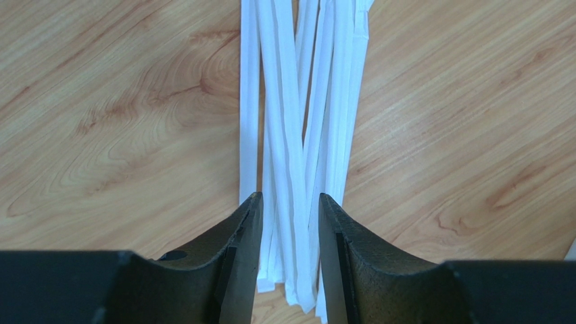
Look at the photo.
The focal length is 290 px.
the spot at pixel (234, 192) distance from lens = 8.3 in.
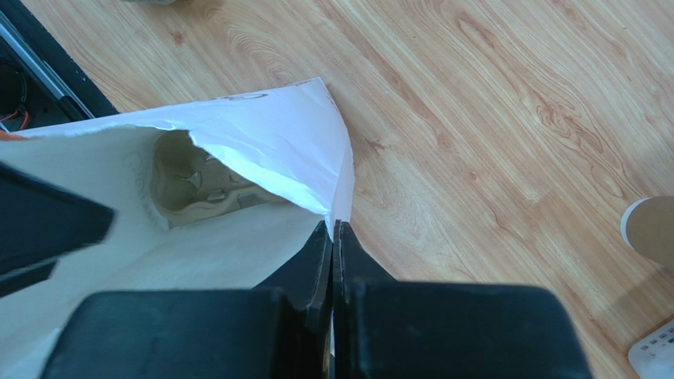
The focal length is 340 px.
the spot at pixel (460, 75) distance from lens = 14.5 in.
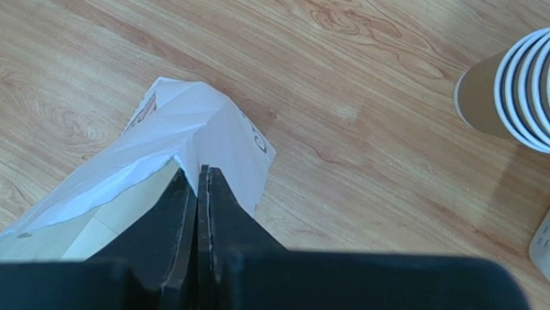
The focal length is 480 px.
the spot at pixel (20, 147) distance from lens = 16.1 in.
